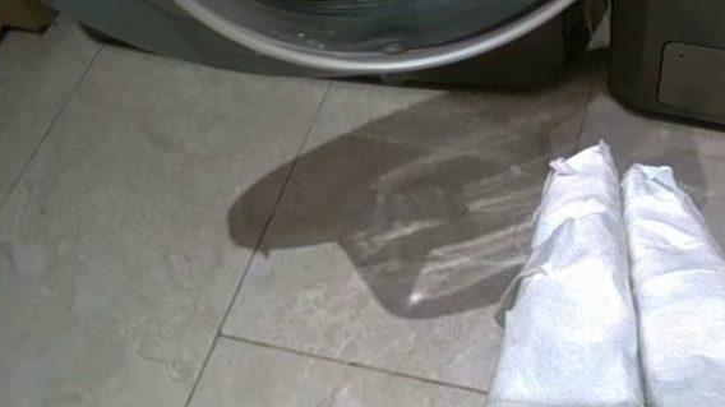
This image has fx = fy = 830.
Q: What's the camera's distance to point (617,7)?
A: 88.8 centimeters, roughly.
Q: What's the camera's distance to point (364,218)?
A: 101.8 centimeters, roughly.
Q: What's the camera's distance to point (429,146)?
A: 105.5 centimeters, roughly.
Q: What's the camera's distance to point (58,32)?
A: 128.4 centimeters, roughly.
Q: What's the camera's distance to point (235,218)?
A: 105.6 centimeters, roughly.
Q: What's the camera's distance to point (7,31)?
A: 130.1 centimeters, roughly.
